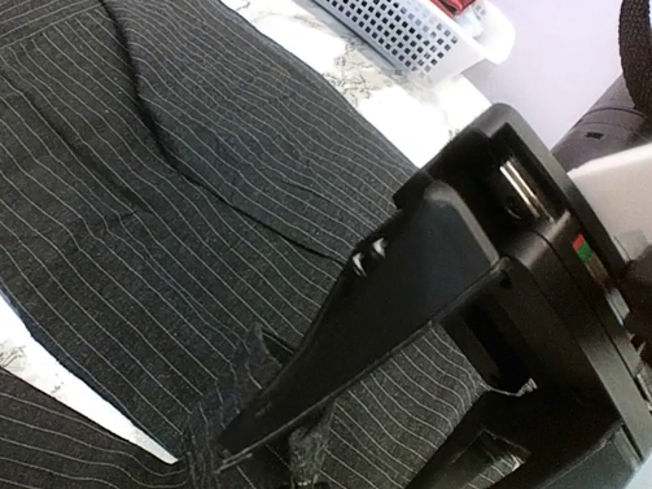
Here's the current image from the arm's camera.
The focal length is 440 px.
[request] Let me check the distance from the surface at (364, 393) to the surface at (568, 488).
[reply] 0.20 m
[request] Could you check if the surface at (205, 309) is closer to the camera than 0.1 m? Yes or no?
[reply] No
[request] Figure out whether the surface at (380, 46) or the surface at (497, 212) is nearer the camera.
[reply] The surface at (497, 212)
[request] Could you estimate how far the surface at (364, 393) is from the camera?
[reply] 0.27 m
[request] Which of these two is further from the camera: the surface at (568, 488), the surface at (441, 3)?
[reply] The surface at (441, 3)
